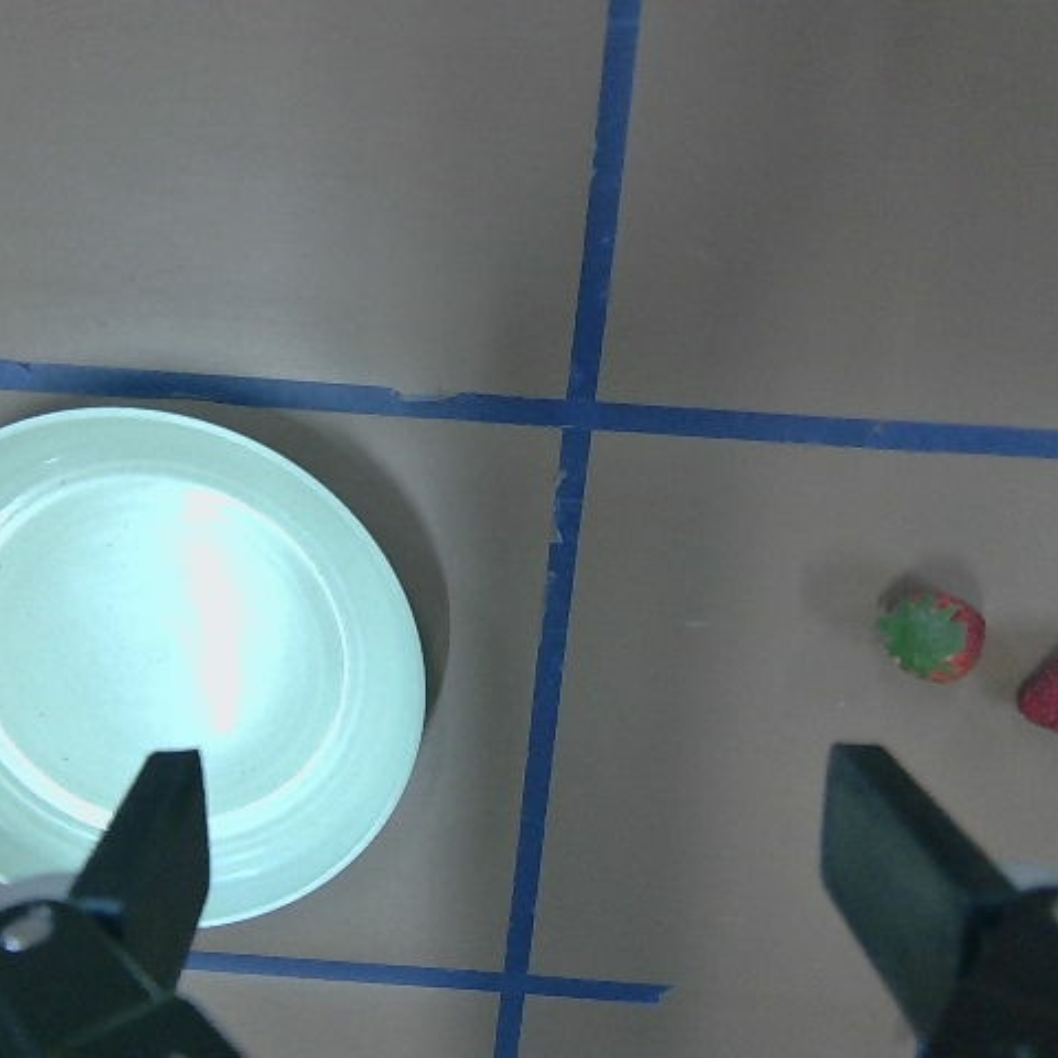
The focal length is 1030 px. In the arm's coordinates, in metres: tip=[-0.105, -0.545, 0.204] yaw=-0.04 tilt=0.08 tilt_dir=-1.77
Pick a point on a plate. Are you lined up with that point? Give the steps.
Plate: at (109, 585)
Where the gripper would land: (491, 473)
Gap right in the image ≈ -0.136 m
Gap up in the image ≈ -0.037 m
Image right, in the arm's axes = (cos(yaw), sin(yaw)) = (cos(-0.04), sin(-0.04)) = (0.999, -0.040)
Image up, in the arm's axes = (-sin(yaw), cos(yaw)) = (0.040, 0.999)
Move = gap right × image right + gap up × image up = -0.136 × (0.999, -0.040) + (-0.037) × (0.040, 0.999) = (-0.137, -0.032) m
Target = tip + move = (-0.105, -0.545) + (-0.137, -0.032) = (-0.242, -0.577) m
Length of the move = √((-0.137)² + (-0.032)²) = 0.141 m
Lined up (within 0.02 m)? 0.141 ≥ 0.02, so no
